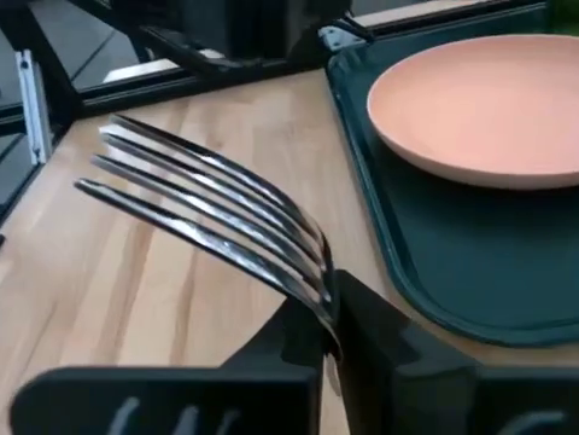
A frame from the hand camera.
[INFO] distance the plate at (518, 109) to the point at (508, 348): 24.8cm
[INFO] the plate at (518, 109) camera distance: 36.5cm
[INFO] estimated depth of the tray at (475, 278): 24.7cm
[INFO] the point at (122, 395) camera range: 3.5cm
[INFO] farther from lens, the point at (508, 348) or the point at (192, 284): the point at (192, 284)
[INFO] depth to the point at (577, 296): 22.7cm
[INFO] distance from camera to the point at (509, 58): 40.9cm
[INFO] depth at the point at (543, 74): 38.5cm
